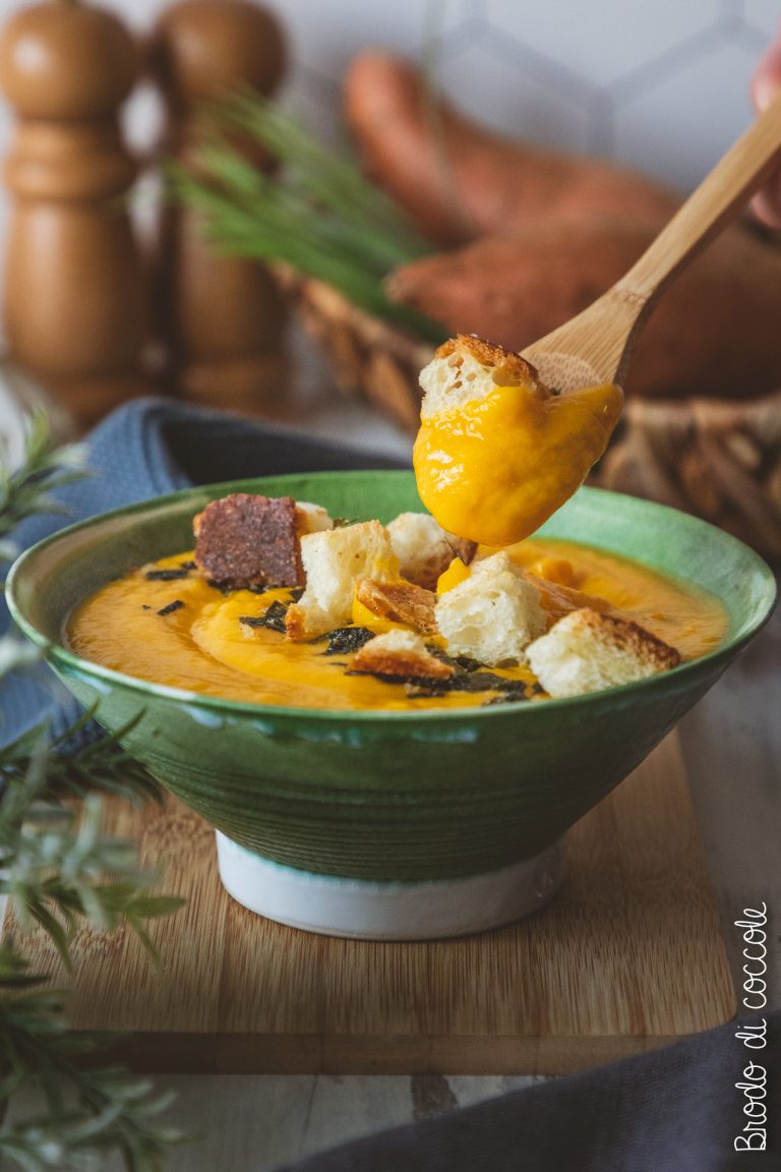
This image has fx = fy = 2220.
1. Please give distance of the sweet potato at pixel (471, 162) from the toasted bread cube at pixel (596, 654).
528mm
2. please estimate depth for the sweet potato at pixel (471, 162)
955mm
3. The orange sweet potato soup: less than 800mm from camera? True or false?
true
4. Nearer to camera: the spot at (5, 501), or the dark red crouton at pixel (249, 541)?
the spot at (5, 501)
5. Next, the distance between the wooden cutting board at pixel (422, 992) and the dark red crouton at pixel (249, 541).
117mm
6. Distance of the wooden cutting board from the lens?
485mm
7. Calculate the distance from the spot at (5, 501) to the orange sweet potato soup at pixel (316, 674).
76mm
